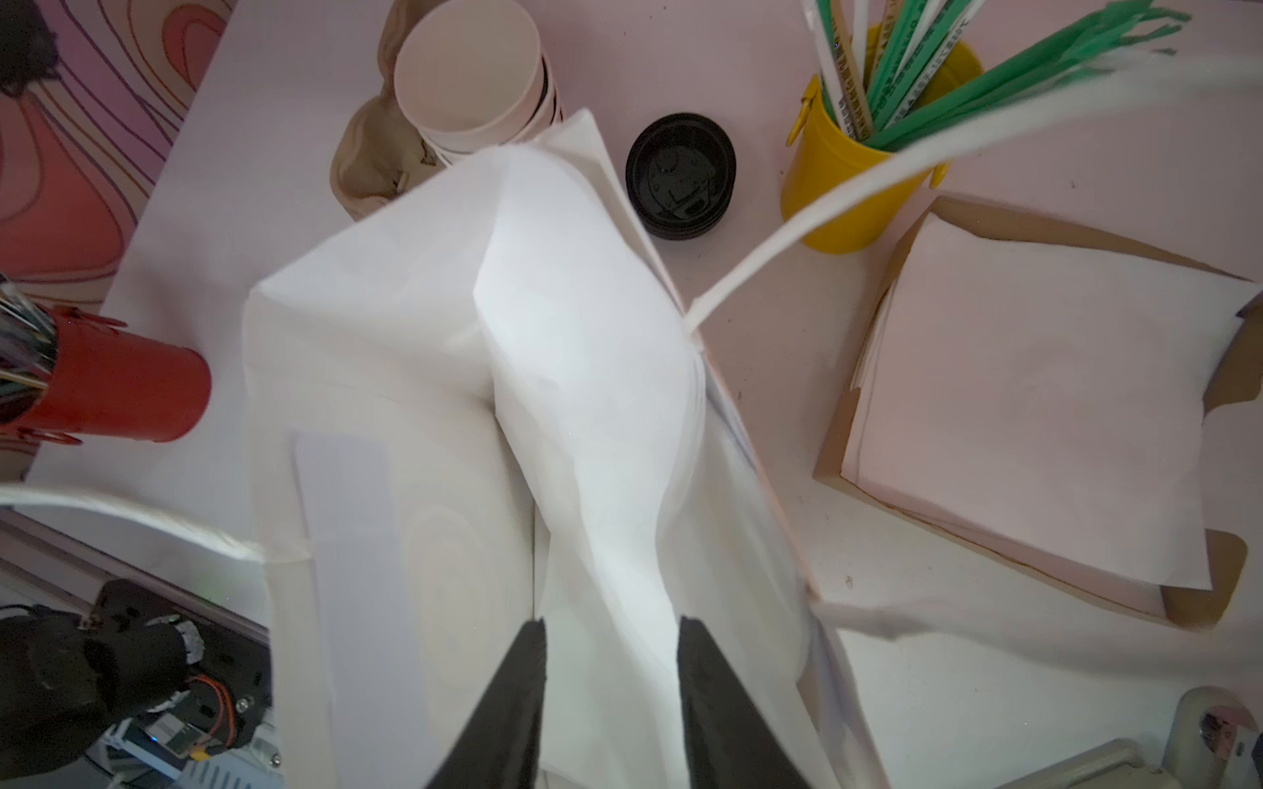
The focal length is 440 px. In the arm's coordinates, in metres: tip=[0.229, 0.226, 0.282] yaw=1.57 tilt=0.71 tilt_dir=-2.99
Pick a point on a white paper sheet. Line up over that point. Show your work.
White paper sheet: at (1050, 354)
Going straight down, the gripper lands at: (658, 545)
Error right in the image ≈ 0.277 m
Error up in the image ≈ 0.125 m
Image right, in the arm's axes = (cos(yaw), sin(yaw)) = (cos(1.57), sin(1.57)) = (0.001, 1.000)
Image up, in the arm's axes = (-sin(yaw), cos(yaw)) = (-1.000, 0.001)
Move = error right * image right + error up * image up = 0.277 * (0.001, 1.000) + 0.125 * (-1.000, 0.001) = (-0.125, 0.277) m
Goal = tip + move = (0.229, 0.226) + (-0.125, 0.277) = (0.104, 0.503) m
Length of the move = sqrt((-0.125)^2 + 0.277^2) = 0.304 m
Lined up already (within 0.02 m)? 0.304 >= 0.02, so no
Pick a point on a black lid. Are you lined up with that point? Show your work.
Black lid: at (681, 160)
Going straight down, the gripper lands at: (658, 545)
Error right in the image ≈ 0.029 m
Error up in the image ≈ 0.306 m
Image right, in the arm's axes = (cos(yaw), sin(yaw)) = (cos(1.57), sin(1.57)) = (0.001, 1.000)
Image up, in the arm's axes = (-sin(yaw), cos(yaw)) = (-1.000, 0.001)
Move = error right * image right + error up * image up = 0.029 * (0.001, 1.000) + 0.306 * (-1.000, 0.001) = (-0.306, 0.029) m
Goal = tip + move = (0.229, 0.226) + (-0.306, 0.029) = (-0.077, 0.255) m
Length of the move = sqrt((-0.306)^2 + 0.029^2) = 0.307 m
Lined up (within 0.02 m)? 0.307 >= 0.02, so no
